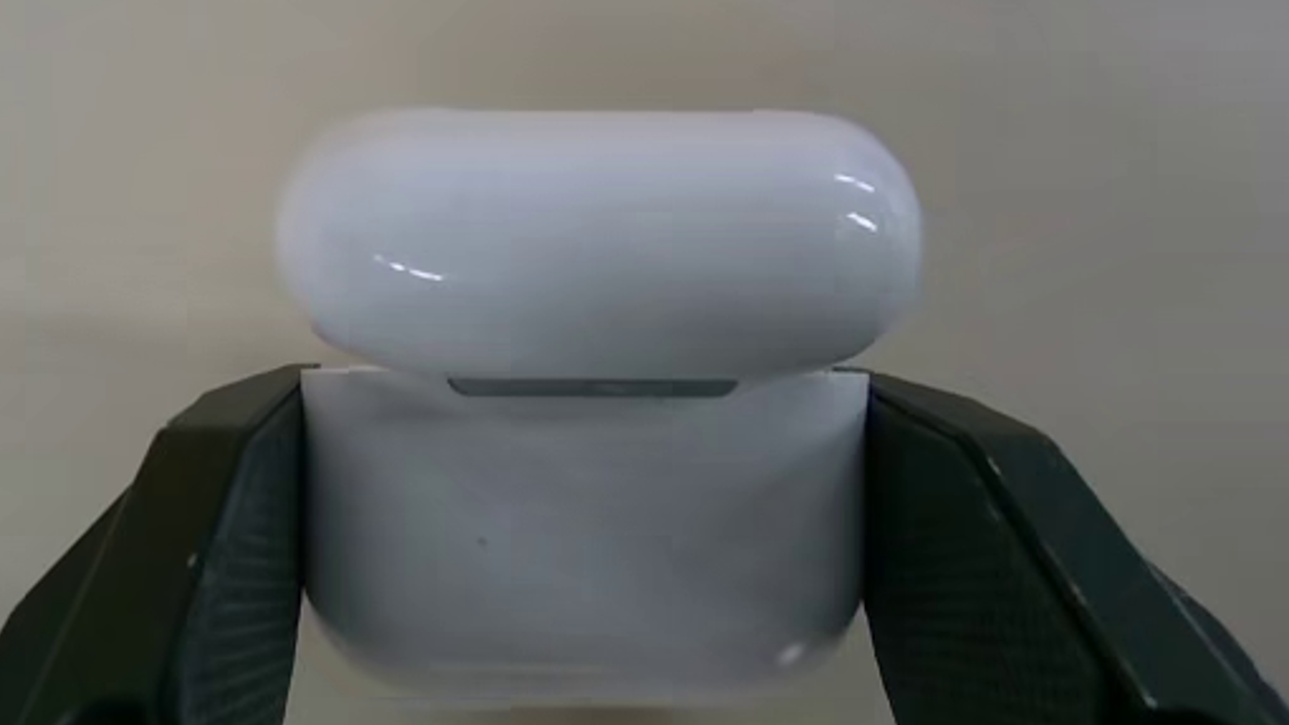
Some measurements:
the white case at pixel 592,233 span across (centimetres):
4.8
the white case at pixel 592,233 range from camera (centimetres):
7.1
